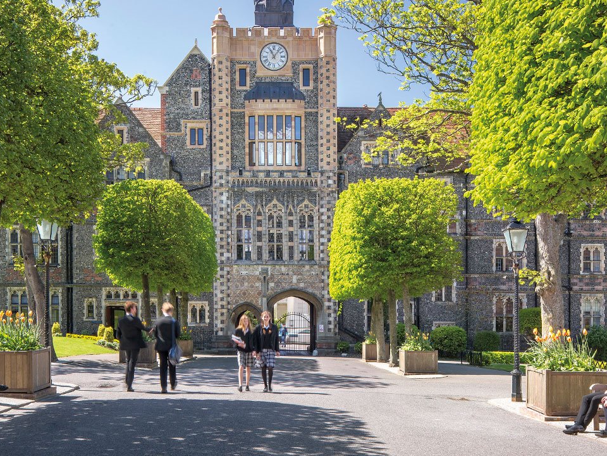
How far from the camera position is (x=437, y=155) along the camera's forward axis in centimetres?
2311

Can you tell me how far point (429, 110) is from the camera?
2279 centimetres

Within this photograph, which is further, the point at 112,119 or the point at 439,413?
the point at 112,119

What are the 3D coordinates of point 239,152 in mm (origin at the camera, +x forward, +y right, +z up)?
(43805, -4040, 4752)

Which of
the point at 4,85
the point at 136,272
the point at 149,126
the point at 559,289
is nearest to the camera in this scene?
the point at 4,85

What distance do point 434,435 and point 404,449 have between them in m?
1.36

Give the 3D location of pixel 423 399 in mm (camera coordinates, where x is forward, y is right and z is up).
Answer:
(15959, 2723, -3874)

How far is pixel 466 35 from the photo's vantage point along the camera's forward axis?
2197cm

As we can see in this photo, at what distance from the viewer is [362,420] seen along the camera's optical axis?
12274 millimetres

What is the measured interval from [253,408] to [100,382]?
21.3ft

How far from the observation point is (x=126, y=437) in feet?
32.4

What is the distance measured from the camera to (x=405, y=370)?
24.9 m

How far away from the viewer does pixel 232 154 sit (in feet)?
144

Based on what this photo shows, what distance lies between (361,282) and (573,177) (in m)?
18.2

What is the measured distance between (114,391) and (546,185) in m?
10.2

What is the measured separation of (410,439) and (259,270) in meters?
32.9

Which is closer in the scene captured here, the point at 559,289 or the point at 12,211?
the point at 12,211

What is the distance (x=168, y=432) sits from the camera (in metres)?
10.3

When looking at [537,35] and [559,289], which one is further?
[559,289]

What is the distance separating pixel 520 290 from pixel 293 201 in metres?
15.7

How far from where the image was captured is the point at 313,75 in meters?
44.4

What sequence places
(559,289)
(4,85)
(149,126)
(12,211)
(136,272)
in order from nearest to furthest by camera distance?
(4,85) < (12,211) < (559,289) < (136,272) < (149,126)

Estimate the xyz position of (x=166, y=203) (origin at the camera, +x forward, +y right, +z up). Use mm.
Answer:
(30660, -6052, 1077)
